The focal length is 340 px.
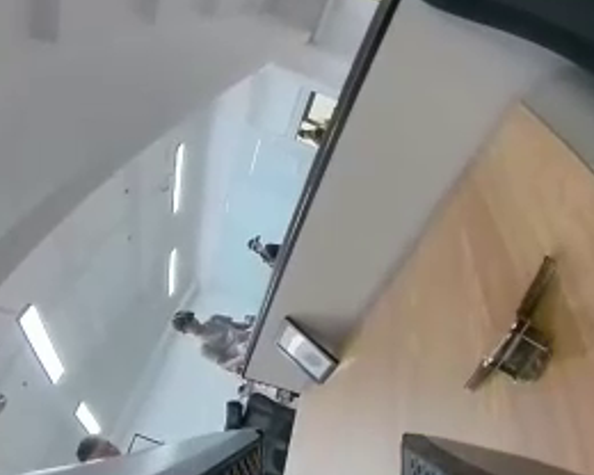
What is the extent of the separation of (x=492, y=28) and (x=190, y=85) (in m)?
3.036

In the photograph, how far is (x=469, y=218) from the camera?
1.719 feet

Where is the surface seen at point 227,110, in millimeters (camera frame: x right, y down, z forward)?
(-1170, -2110, 5632)

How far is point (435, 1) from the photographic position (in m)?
0.427

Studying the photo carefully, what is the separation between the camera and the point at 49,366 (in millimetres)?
2933

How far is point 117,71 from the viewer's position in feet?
9.098

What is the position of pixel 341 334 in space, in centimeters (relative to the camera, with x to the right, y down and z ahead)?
(13.1, 28.9, 99.3)

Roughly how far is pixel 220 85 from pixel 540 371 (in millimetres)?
3792

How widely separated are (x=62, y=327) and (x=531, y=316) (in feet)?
17.898

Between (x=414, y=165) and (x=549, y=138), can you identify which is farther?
(x=414, y=165)

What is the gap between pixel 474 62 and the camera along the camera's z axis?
0.498 meters

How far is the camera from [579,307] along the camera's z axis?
248 mm

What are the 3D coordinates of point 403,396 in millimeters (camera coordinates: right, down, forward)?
(169, 256, 501)

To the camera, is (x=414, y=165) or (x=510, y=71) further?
(x=414, y=165)

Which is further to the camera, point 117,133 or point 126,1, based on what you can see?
point 126,1

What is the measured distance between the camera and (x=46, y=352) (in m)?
2.868

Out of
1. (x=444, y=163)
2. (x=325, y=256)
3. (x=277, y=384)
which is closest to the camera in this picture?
(x=444, y=163)

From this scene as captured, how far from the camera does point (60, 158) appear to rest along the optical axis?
1734 mm

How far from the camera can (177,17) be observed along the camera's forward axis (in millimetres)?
4366

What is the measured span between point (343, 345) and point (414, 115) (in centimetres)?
66.5

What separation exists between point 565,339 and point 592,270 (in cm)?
6.9

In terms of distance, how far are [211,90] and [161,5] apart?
1.863 metres

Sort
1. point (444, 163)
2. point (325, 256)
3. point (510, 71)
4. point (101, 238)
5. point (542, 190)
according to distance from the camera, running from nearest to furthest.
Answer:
point (542, 190) → point (510, 71) → point (444, 163) → point (325, 256) → point (101, 238)
